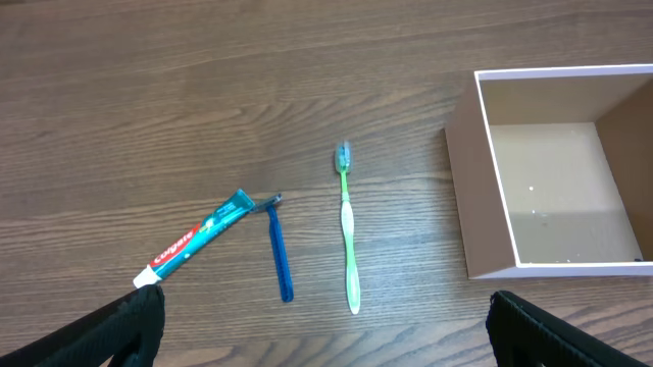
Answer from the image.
toothpaste tube in view ... yes
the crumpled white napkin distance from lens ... not in this picture
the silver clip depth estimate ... not in this picture
